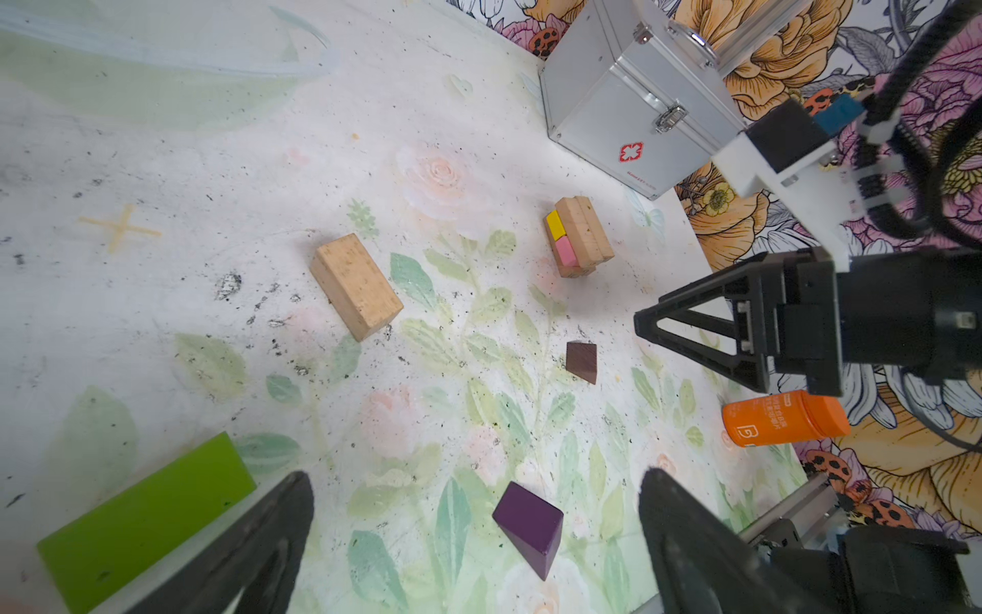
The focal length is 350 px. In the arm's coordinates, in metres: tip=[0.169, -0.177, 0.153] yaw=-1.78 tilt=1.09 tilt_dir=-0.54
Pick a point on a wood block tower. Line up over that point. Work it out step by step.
Wood block tower: pixel (578, 237)
Spot straight below the gripper: (343, 506)
Offset right in the image ≈ 0.188 m
Offset up in the image ≈ 0.230 m
Image right, in the arm's axes = (cos(yaw), sin(yaw)) = (cos(-1.78), sin(-1.78)) = (-0.208, -0.978)
Image up, in the arm's axes = (-sin(yaw), cos(yaw)) = (0.978, -0.208)
Move = offset right × image right + offset up × image up = 0.188 × (-0.208, -0.978) + 0.230 × (0.978, -0.208) = (0.186, -0.232) m
Target = tip + move = (0.169, -0.177) + (0.186, -0.232) = (0.355, -0.409) m
Length of the move = √(0.186² + (-0.232)²) = 0.297 m
Lined up before the move (within 0.02 m)? 0.297 ≥ 0.02, so no
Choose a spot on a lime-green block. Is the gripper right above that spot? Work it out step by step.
Lime-green block: pixel (143, 523)
Spot straight below the gripper: (343, 506)
Offset right in the image ≈ -0.083 m
Offset up in the image ≈ -0.006 m
Image right, in the arm's axes = (cos(yaw), sin(yaw)) = (cos(-1.78), sin(-1.78)) = (-0.208, -0.978)
Image up, in the arm's axes = (-sin(yaw), cos(yaw)) = (0.978, -0.208)
Move = offset right × image right + offset up × image up = -0.083 × (-0.208, -0.978) + (-0.006) × (0.978, -0.208) = (0.011, 0.082) m
Target = tip + move = (0.169, -0.177) + (0.011, 0.082) = (0.180, -0.095) m
Length of the move = √(0.011² + 0.082²) = 0.083 m
Lined up (within 0.02 m)? 0.083 ≥ 0.02, so no
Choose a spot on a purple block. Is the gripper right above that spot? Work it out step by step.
Purple block: pixel (528, 526)
Spot straight below the gripper: (343, 506)
Offset right in the image ≈ 0.119 m
Offset up in the image ≈ -0.012 m
Image right, in the arm's axes = (cos(yaw), sin(yaw)) = (cos(-1.78), sin(-1.78)) = (-0.208, -0.978)
Image up, in the arm's axes = (-sin(yaw), cos(yaw)) = (0.978, -0.208)
Move = offset right × image right + offset up × image up = 0.119 × (-0.208, -0.978) + (-0.012) × (0.978, -0.208) = (-0.036, -0.114) m
Target = tip + move = (0.169, -0.177) + (-0.036, -0.114) = (0.133, -0.291) m
Length of the move = √((-0.036)² + (-0.114)²) = 0.120 m
Lined up (within 0.02 m)? 0.120 ≥ 0.02, so no
